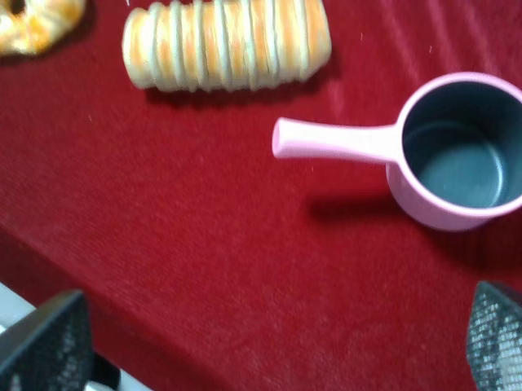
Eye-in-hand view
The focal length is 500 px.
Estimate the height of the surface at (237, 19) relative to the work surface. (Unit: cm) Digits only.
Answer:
3.8
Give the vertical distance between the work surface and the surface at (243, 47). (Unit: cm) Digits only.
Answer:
3.4
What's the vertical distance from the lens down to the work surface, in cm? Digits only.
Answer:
33.0
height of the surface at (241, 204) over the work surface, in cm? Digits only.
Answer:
0.0
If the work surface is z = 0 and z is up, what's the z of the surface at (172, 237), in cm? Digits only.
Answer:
0.0
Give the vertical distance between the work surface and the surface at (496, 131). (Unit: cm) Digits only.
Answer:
1.9
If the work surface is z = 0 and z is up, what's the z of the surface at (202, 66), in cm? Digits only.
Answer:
3.1
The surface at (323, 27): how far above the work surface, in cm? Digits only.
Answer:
3.2
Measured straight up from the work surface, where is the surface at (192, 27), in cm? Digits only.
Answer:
3.8
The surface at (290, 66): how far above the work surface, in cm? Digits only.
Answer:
2.4
